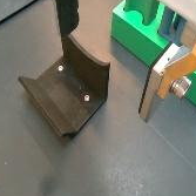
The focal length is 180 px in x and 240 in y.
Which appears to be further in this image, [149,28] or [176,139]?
[149,28]

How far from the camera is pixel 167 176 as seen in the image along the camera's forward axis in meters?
0.286

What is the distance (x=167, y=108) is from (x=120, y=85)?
9.3 centimetres

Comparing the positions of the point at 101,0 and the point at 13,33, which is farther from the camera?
the point at 101,0

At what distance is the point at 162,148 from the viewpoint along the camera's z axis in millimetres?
306

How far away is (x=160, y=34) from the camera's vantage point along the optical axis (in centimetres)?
34.7

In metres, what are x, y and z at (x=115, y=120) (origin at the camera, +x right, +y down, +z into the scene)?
(0.031, 0.030, 0.327)

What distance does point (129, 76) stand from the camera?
371mm

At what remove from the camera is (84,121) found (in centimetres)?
31.7

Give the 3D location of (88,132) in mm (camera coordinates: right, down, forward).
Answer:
(-16, 44, 317)

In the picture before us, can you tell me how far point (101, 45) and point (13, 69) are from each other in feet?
0.626

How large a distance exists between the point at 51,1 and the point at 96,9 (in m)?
0.123

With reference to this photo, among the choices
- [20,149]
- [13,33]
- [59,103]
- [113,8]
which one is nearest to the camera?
[20,149]

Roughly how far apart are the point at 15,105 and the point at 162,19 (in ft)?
0.968

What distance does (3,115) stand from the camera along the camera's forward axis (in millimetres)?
327

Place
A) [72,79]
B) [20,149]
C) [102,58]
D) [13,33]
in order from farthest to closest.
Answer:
[13,33], [102,58], [72,79], [20,149]

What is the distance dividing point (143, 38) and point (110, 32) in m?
0.096

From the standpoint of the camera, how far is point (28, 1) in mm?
460

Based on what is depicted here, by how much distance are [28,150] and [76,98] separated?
0.350 feet

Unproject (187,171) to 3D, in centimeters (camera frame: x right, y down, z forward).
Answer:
(14.1, 8.8, 29.0)

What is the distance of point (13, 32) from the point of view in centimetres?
42.3

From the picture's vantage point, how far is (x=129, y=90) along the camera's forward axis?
35.6cm

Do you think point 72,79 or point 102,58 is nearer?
point 72,79
